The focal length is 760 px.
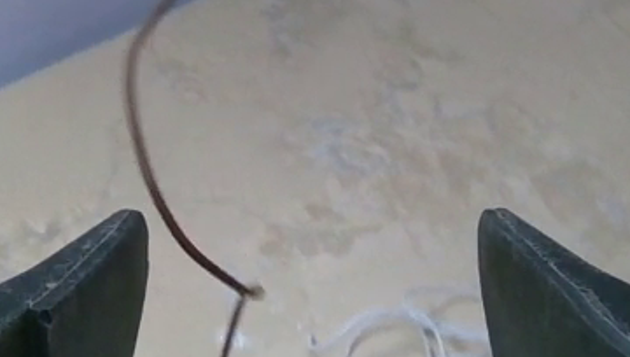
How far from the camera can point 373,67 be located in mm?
558

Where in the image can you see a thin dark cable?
(135,109)

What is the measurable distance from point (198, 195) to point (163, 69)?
0.14 m

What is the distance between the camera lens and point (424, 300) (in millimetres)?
427

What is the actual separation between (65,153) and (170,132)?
0.08 meters

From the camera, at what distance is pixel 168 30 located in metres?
0.64

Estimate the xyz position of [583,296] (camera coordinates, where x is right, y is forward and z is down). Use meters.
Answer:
(0.034, 0.098, 0.015)

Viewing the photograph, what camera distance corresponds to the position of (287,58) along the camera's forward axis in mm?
585

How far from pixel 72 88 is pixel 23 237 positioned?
0.15 metres

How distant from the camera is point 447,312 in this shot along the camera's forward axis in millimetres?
419

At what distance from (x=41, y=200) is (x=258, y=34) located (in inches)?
8.33

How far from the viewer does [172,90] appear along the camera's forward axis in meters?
0.59

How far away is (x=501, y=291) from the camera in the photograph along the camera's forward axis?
0.13 metres

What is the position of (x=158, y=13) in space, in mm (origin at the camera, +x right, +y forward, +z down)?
(-139, 671, -147)

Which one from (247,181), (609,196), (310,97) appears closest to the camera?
(609,196)

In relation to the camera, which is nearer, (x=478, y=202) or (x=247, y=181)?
(x=478, y=202)

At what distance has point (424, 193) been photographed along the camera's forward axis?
18.68 inches

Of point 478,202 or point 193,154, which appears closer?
point 478,202
